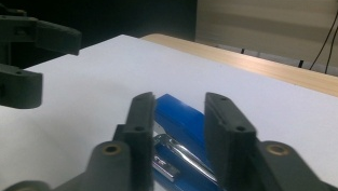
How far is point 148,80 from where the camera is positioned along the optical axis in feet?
1.18

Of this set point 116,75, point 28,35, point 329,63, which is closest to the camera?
point 28,35

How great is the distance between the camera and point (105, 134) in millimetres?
259

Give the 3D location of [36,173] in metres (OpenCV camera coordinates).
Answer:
(-0.128, 0.075, 0.218)

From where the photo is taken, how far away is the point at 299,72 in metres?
0.39

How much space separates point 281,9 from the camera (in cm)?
127.0

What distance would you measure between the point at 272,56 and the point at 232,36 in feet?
0.90

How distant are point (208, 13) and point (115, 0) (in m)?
0.86

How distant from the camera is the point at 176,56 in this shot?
1.409ft

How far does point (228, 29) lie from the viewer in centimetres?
151.2

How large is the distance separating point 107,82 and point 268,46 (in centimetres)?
126.2

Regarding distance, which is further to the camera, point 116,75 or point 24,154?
point 116,75

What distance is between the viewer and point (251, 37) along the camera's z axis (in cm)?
143.7

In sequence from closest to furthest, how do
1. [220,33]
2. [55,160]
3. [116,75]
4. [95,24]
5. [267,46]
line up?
[55,160] → [116,75] → [95,24] → [267,46] → [220,33]

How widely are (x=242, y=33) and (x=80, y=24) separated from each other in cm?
102.5

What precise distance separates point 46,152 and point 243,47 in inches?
56.81

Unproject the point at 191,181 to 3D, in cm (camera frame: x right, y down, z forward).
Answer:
(1.8, 6.8, 18.5)

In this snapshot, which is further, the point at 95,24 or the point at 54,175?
the point at 95,24

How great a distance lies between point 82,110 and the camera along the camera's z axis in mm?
303

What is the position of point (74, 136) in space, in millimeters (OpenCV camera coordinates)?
(-107, 46, 259)

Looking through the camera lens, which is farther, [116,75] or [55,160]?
[116,75]

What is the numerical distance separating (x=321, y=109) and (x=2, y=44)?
1.082 feet

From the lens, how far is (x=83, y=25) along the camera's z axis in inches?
31.12
